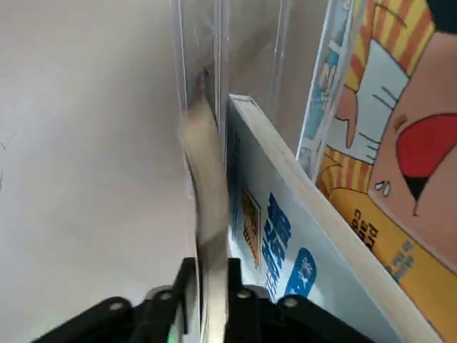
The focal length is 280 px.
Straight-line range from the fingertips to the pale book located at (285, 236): 4.4 centimetres.
